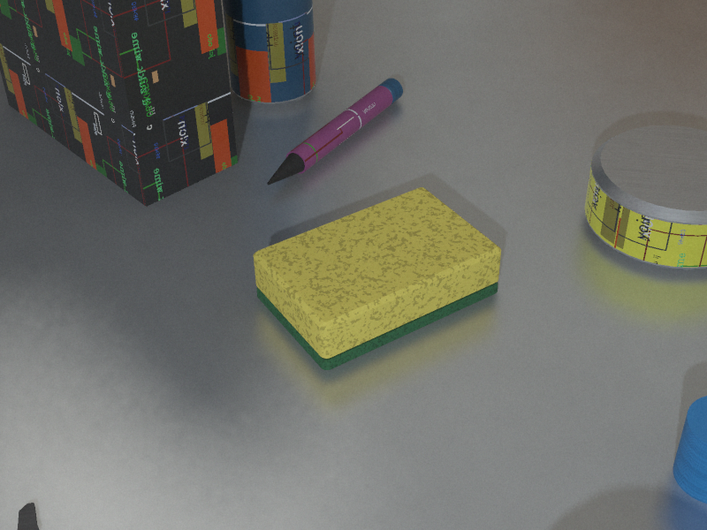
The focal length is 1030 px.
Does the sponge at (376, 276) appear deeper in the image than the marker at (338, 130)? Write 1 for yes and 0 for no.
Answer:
0
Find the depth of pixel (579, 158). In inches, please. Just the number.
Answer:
22.6
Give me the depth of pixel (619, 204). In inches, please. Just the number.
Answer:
19.2
